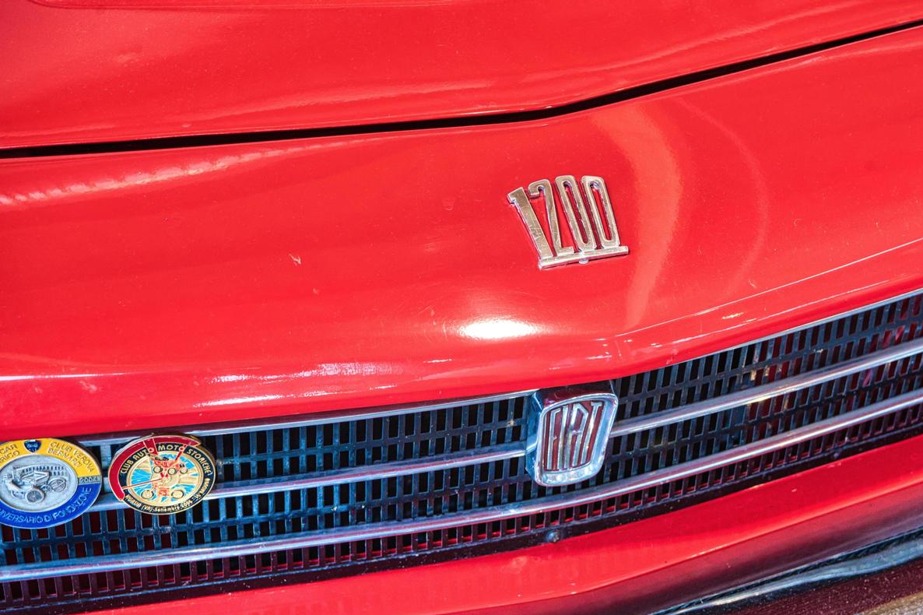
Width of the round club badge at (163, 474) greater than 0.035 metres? yep
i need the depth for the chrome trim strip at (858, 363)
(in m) about 1.51 metres
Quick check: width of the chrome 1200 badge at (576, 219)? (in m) about 0.10 metres
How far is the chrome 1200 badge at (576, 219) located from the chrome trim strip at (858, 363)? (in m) about 0.29 metres
